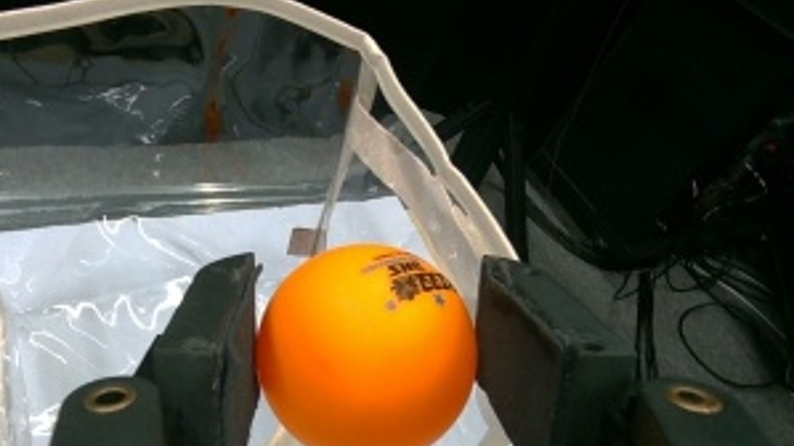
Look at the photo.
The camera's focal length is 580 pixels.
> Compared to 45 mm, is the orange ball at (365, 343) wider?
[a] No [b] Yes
a
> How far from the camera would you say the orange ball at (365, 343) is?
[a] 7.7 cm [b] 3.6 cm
a
